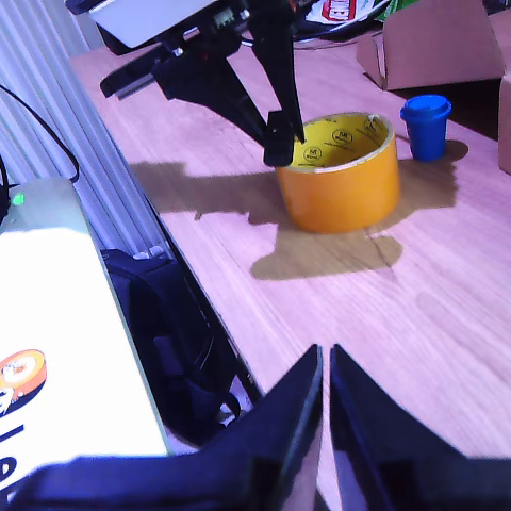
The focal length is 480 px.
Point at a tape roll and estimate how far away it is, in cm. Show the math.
Position in the image: (338, 171)
Endpoints: (278, 179), (398, 167)
Size in pixels = √((398 - 278)² + (179 - 167)²) = 121 px
Real size ≈ 8.0 cm
Depth = focal length × real size / size in pixels = 480 × 8.0 / 121 = 31.7 cm
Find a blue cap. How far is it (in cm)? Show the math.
Position in the image: (428, 127)
Endpoints: (425, 95), (425, 161)
Size in pixels = 161 - 95 = 66 px
Real size ≈ 4.9 cm
Depth = focal length × real size / size in pixels = 480 × 4.9 / 66 = 35.6 cm
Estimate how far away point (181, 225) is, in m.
0.380
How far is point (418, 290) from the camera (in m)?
0.275
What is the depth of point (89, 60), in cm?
86.0
